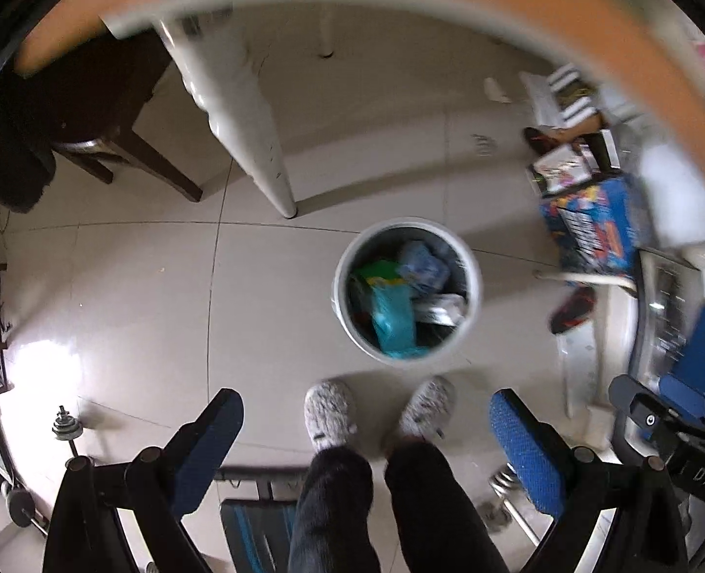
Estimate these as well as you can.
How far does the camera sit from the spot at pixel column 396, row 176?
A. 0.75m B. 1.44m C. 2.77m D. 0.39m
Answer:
A. 0.75m
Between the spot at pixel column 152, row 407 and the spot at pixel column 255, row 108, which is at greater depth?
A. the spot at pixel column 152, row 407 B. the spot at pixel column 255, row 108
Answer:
A. the spot at pixel column 152, row 407
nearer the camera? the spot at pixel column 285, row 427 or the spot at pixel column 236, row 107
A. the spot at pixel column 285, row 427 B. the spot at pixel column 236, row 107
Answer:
B. the spot at pixel column 236, row 107
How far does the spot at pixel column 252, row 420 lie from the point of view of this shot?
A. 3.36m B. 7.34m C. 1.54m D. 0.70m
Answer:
D. 0.70m
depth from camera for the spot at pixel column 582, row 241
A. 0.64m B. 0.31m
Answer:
A. 0.64m
